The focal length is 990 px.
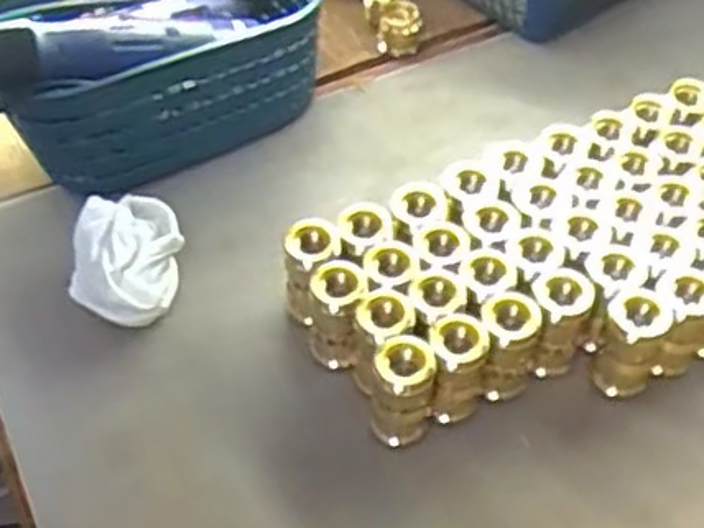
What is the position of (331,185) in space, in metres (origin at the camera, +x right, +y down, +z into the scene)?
(-0.014, -0.054, 0.675)

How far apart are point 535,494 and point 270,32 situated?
1.078 ft

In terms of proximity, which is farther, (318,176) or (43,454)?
(318,176)

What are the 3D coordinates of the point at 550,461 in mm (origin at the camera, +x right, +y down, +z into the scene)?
(107, 106, 529)

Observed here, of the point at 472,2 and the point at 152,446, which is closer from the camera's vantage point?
the point at 152,446

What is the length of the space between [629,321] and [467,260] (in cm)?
9.3

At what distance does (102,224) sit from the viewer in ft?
1.909

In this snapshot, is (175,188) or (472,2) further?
(472,2)

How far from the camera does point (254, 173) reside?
0.670 metres

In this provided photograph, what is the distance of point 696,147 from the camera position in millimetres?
606

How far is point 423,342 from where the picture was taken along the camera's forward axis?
20.11 inches

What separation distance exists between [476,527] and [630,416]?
4.62 inches

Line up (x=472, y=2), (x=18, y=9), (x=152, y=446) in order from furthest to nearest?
(x=472, y=2) > (x=18, y=9) > (x=152, y=446)

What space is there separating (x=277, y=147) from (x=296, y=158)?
0.054ft

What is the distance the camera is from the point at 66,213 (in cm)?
62.6

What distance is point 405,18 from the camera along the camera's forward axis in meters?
0.731

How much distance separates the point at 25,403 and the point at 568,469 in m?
0.310

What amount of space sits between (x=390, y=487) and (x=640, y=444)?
5.54 inches

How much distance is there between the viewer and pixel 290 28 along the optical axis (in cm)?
64.0

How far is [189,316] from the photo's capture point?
596mm

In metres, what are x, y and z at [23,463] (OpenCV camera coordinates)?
(-0.176, 0.107, 0.527)

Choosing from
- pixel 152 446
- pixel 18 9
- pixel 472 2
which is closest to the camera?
pixel 152 446

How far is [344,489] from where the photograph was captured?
1.708 feet
